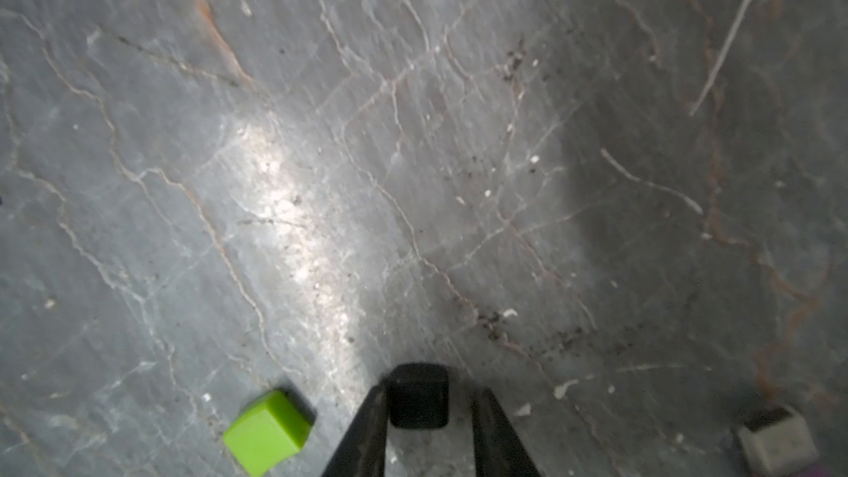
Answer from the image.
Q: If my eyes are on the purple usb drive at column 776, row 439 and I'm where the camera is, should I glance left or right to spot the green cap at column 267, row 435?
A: left
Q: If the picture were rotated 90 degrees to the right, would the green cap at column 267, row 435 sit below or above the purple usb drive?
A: above
